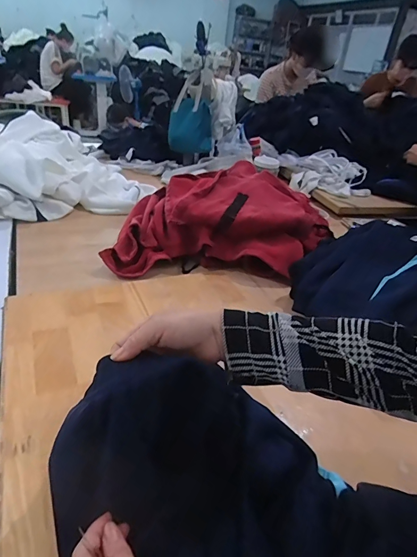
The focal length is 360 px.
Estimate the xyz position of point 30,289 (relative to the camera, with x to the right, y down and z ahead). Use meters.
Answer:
(-0.338, 0.022, 0.687)

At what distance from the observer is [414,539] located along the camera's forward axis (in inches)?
12.75

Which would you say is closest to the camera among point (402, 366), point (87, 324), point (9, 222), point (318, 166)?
point (402, 366)

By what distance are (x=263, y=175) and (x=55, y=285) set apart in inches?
21.86

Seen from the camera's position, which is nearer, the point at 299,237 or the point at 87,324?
the point at 87,324

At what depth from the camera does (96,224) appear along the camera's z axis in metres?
0.98

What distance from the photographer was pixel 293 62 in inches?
77.77

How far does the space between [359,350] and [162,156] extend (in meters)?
1.22

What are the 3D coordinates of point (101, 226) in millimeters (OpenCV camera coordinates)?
(-287, -141, 975)

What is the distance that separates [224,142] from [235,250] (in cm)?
64.8

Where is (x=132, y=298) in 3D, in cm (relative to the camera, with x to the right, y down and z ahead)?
(-14.8, 3.9, 70.0)

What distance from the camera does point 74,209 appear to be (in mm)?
1023

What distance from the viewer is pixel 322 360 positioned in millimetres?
346

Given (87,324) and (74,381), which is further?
(87,324)

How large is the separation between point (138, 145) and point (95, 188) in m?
0.46

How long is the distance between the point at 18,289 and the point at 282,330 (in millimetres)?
545

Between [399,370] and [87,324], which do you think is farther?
[87,324]

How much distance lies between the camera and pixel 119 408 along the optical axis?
0.34 metres

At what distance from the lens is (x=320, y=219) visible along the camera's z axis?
933 mm

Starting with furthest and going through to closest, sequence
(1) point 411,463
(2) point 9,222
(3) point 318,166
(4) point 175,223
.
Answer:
(3) point 318,166
(2) point 9,222
(4) point 175,223
(1) point 411,463

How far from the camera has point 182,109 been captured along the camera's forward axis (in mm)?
1232

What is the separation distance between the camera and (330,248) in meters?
0.80

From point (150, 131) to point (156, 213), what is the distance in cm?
73.3
